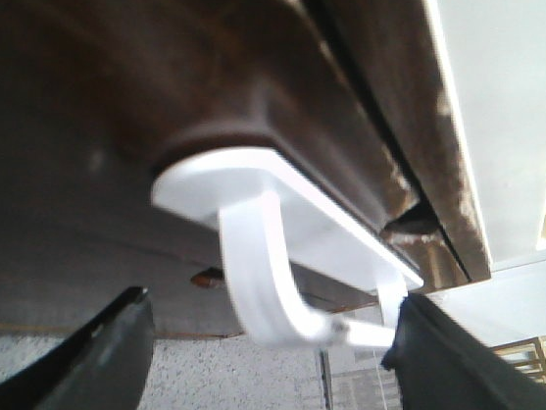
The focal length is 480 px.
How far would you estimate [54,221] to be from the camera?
0.395ft

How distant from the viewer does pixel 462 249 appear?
0.221 m

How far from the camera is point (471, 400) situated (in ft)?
0.260

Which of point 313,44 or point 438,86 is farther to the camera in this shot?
point 438,86

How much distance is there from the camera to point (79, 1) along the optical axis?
6.1 centimetres

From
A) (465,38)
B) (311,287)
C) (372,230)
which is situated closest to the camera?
(465,38)

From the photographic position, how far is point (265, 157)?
0.332ft

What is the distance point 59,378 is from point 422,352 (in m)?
0.067

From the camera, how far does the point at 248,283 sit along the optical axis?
113mm

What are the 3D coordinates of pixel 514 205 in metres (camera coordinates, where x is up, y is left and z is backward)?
(0.000, -0.097, -0.196)

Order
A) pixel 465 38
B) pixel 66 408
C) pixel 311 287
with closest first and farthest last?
pixel 66 408 < pixel 465 38 < pixel 311 287

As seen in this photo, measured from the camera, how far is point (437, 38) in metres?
0.087

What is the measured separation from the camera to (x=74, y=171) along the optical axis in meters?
0.099

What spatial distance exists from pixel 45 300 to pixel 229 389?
246 mm

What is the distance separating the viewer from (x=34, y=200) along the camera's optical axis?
0.108 metres

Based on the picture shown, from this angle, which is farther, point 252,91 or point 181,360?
point 181,360

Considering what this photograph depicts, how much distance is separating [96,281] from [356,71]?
0.426 feet

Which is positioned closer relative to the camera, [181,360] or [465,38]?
[465,38]

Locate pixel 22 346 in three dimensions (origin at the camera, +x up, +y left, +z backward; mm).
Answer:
(-67, 119, -236)

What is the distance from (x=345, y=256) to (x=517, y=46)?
0.095 meters

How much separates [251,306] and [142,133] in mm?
47

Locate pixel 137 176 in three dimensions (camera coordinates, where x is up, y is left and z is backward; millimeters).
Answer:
(6, 29, -105)

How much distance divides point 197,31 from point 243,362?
15.74 inches
